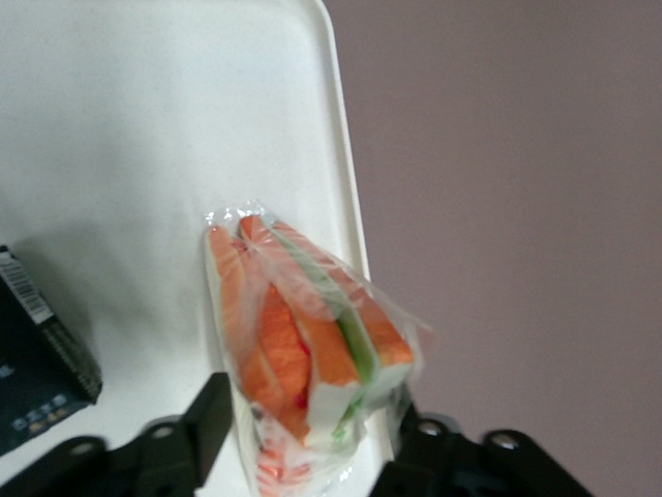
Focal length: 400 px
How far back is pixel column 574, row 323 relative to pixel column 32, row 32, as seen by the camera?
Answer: Pixel column 574, row 323 is 12 cm farther back.
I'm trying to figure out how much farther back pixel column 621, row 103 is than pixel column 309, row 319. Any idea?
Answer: Depth difference is 17 cm.
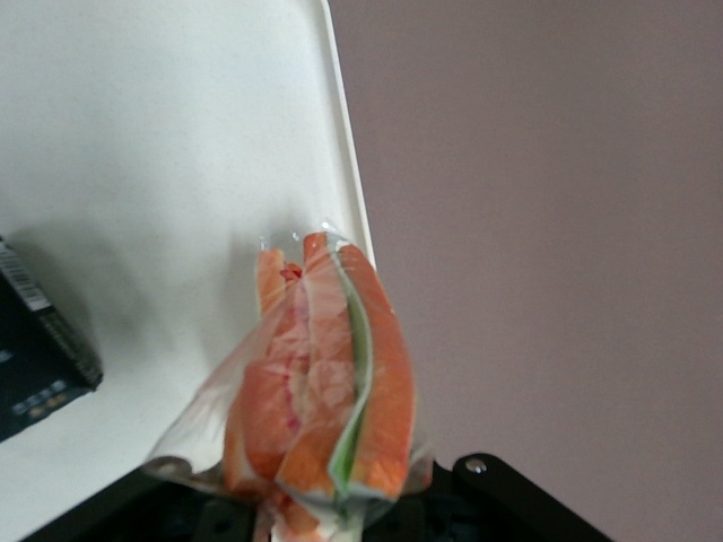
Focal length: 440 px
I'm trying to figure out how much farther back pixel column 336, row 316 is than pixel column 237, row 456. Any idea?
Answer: Depth difference is 3 cm.
